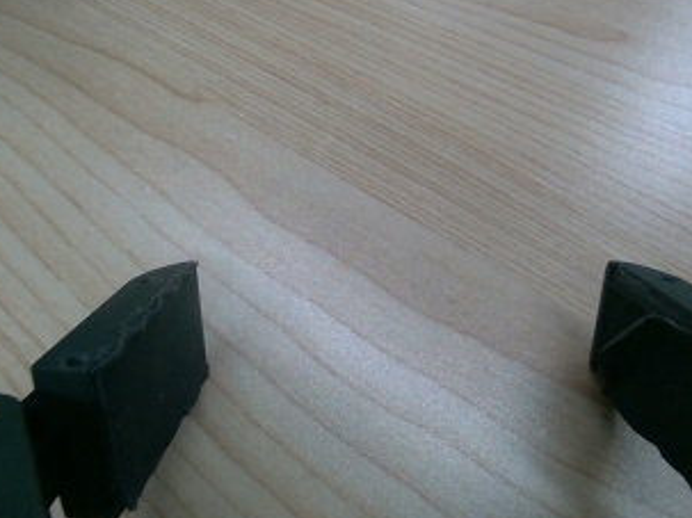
Tell me the distance from the viewpoint to the spot at [469, 151]. 0.128 m
Please report the distance between the lens and the spot at [122, 430]. 0.062 m
Tell me the distance between the spot at [382, 85] and the spot at [471, 142]. 0.031 m
Say whether the spot at [396, 135] is located less than 0.1 m from the camera that shot this. Yes or no? No
So how far away from us is the spot at [471, 142] in this picture? 0.130 m
